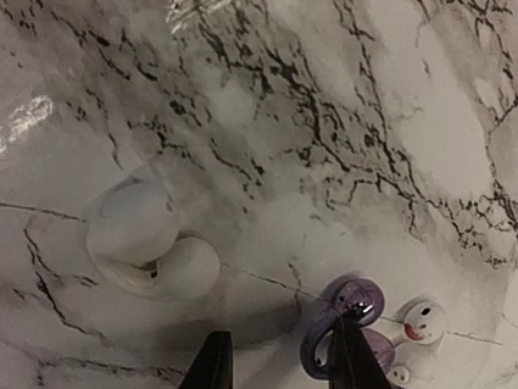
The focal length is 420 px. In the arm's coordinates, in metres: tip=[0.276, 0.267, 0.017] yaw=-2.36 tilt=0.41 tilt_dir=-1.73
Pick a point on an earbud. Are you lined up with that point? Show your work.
Earbud: pixel (354, 304)
Going straight down, the gripper lands at: (260, 334)
Error right in the image ≈ 0.026 m
Error up in the image ≈ 0.004 m
Image right, in the arm's axes = (cos(yaw), sin(yaw)) = (cos(-2.36), sin(-2.36)) = (-0.710, -0.704)
Image up, in the arm's axes = (-sin(yaw), cos(yaw)) = (0.704, -0.710)
Move = error right × image right + error up × image up = 0.026 × (-0.710, -0.704) + 0.004 × (0.704, -0.710) = (-0.016, -0.021) m
Goal = tip + move = (0.276, 0.267) + (-0.016, -0.021) = (0.260, 0.246) m
Distance to move = √((-0.016)² + (-0.021)²) = 0.026 m
Lined up (within 0.02 m)? 0.026 ≥ 0.02, so no
